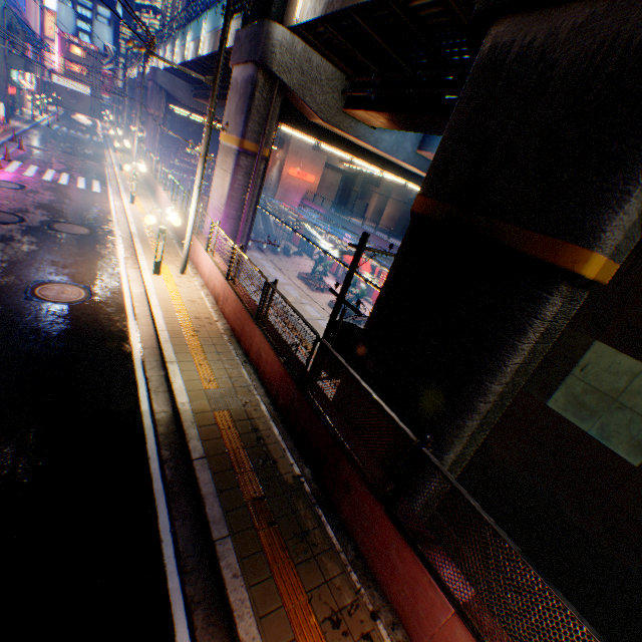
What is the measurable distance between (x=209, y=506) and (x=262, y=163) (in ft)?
47.2

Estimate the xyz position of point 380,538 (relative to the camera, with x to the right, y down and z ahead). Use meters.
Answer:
(0.85, 3.09, 4.57)

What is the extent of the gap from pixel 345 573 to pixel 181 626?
2.16 m

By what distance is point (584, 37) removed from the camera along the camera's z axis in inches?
165

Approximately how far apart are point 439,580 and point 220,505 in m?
3.13

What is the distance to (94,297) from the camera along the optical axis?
356 inches

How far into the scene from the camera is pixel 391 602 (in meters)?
4.37

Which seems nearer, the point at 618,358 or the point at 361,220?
the point at 618,358

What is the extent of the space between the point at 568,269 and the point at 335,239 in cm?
2256

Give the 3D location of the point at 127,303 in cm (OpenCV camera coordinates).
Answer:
(-561, -51, 933)

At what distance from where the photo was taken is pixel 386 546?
14.7 ft

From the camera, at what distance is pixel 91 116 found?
68562mm

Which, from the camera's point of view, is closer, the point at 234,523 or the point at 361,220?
the point at 234,523

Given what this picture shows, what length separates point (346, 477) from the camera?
17.0ft

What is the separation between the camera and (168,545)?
14.3 ft

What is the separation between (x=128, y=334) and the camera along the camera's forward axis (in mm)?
8078

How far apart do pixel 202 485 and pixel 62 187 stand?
19.8m

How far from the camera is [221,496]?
498 centimetres

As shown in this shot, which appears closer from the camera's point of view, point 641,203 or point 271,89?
point 641,203

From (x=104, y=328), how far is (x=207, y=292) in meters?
3.71

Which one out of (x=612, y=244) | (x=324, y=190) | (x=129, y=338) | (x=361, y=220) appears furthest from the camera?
(x=361, y=220)

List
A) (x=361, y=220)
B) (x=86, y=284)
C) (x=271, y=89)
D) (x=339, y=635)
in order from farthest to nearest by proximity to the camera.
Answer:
(x=361, y=220)
(x=271, y=89)
(x=86, y=284)
(x=339, y=635)

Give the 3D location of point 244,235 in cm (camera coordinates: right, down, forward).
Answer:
(-389, -435, 1628)
